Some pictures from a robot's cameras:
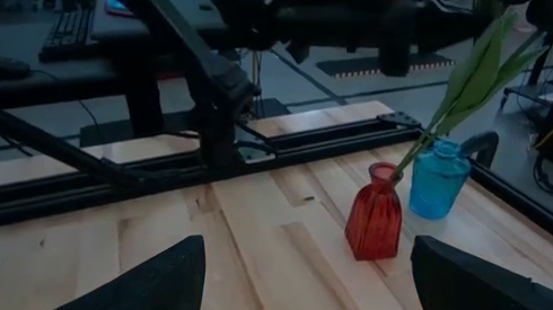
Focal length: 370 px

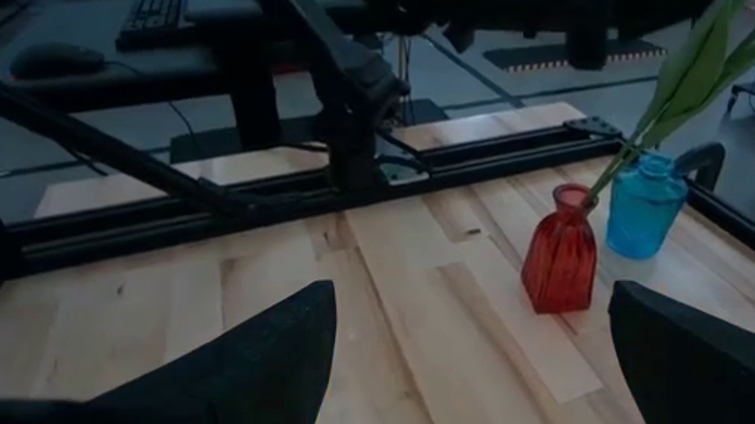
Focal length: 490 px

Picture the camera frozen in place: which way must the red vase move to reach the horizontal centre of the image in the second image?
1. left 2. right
1
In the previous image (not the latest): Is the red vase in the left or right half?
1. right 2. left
1
